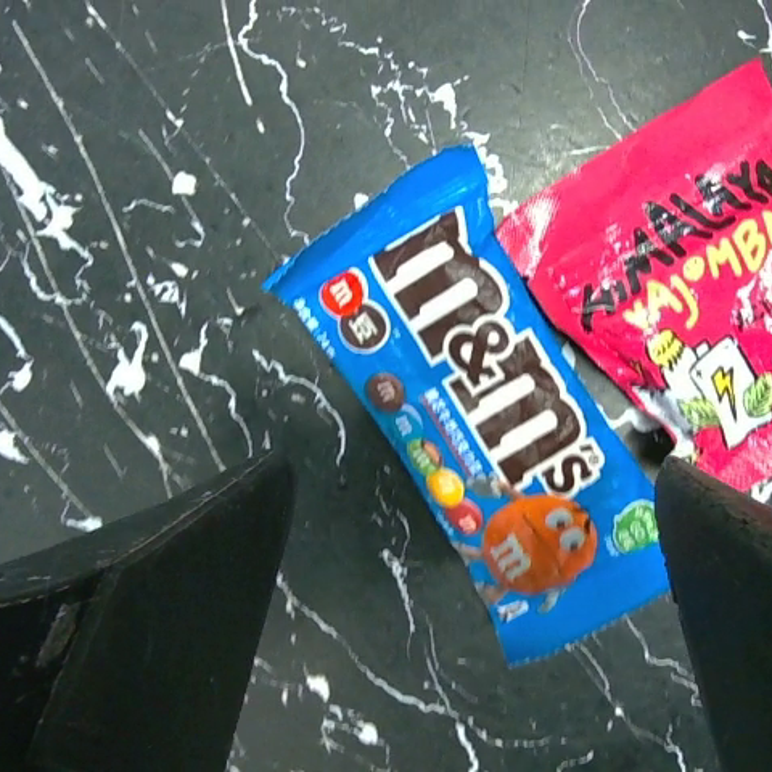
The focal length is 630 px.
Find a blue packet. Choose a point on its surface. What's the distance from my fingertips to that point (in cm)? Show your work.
Where the fingertips would meet: at (470, 470), depth ≈ 14.9 cm
Blue packet: at (410, 293), depth ≈ 16.2 cm
Forward = object depth - fingertip depth = 16.2 - 14.9 = 1.3 cm
Right of the fingertips ≈ -1.6 cm
Down from the fingertips ≈ -4.4 cm
Total distance = sqrt(forward^2 + right^2 + down^2) = sqrt(1.3^2 + (-1.6)^2 + (-4.4)^2) = 4.9 cm
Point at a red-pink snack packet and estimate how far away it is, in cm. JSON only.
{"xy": [677, 256], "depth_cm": 17.3}
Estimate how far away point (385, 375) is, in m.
0.167
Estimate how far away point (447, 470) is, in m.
0.169
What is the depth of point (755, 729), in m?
0.093
